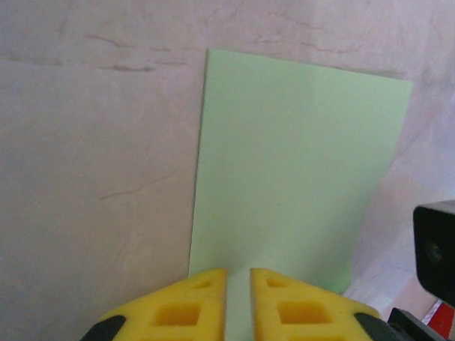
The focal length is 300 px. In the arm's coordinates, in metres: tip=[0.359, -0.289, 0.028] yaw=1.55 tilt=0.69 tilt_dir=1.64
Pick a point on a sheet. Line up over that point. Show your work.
Sheet: at (296, 172)
Going straight down, the gripper lands at: (224, 272)
Offset right in the picture ~ 0.030 m
Offset up in the picture ~ 0.029 m
Picture right, in the arm's axes = (cos(yaw), sin(yaw)) = (cos(1.55), sin(1.55)) = (0.021, 1.000)
Picture up, in the arm's axes = (-sin(yaw), cos(yaw)) = (-1.000, 0.021)
Move = offset right * picture right + offset up * picture up = 0.030 * (0.021, 1.000) + 0.029 * (-1.000, 0.021) = (-0.028, 0.031) m
Goal = tip + move = (0.359, -0.289) + (-0.028, 0.031) = (0.331, -0.258) m
Distance to move = sqrt((-0.028)**2 + 0.031**2) = 0.042 m
Lined up already (within 0.02 m)? 0.042 >= 0.02, so no
